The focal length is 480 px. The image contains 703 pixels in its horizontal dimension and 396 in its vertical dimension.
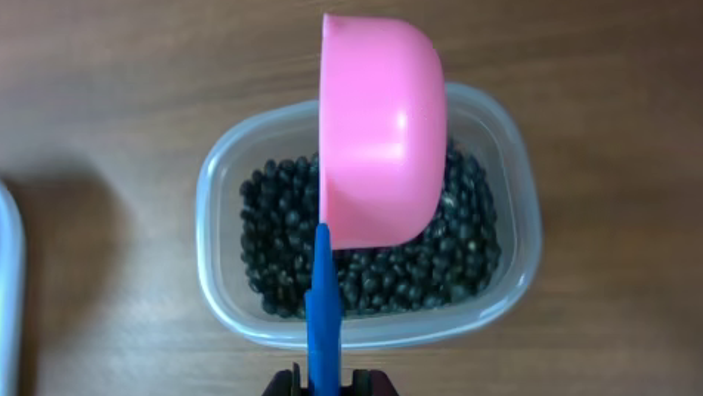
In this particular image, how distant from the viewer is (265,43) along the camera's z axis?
0.35 meters

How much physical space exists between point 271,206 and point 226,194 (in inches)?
1.04

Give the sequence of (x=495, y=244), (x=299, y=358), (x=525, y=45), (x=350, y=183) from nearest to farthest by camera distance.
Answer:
(x=350, y=183) < (x=495, y=244) < (x=299, y=358) < (x=525, y=45)

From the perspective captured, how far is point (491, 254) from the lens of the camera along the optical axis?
23.9cm

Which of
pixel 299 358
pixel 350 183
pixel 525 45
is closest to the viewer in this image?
pixel 350 183

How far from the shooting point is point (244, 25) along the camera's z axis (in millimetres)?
356

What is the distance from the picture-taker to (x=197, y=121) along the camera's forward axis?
1.117 ft

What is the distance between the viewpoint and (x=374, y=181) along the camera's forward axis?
0.13 metres

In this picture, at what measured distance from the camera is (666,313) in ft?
0.83

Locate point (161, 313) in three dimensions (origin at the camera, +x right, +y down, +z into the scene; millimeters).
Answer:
(-125, 76, 306)

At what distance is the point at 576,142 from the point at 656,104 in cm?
4.9

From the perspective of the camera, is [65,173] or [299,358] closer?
[299,358]

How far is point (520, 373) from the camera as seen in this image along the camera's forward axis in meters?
0.26

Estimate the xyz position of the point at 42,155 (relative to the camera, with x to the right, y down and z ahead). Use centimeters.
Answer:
(-23.9, -3.3, 36.1)

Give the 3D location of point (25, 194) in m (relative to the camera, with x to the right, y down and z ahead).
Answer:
(-0.248, -0.003, 0.354)

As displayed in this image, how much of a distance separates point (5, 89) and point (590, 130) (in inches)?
17.36

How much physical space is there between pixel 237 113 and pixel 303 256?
0.426ft

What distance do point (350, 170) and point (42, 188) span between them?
322 mm

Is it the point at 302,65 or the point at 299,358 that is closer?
the point at 299,358

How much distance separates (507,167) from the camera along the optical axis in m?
0.22

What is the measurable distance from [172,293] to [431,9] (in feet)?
0.84

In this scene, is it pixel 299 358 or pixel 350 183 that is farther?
pixel 299 358

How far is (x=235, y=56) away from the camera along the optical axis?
1.146 feet
